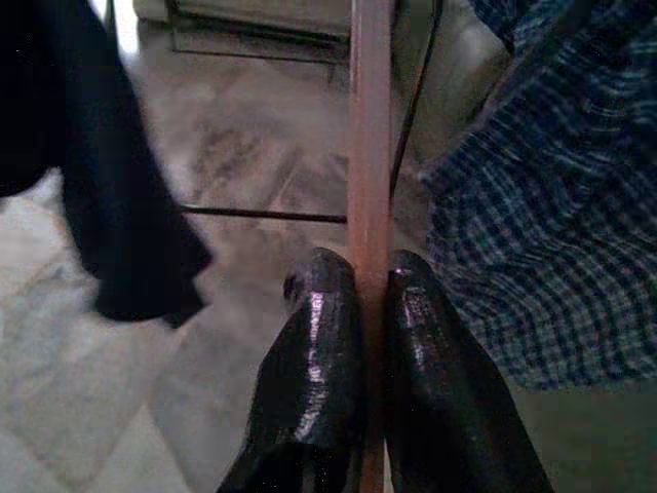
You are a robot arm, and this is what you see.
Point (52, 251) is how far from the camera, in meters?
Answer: 0.810m
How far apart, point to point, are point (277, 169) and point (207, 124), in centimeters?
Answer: 23.8cm
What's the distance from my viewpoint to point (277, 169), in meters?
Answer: 1.061m
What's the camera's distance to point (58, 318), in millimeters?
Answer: 735mm
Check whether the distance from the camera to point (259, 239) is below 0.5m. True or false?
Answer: false
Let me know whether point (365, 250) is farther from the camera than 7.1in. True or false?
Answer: false
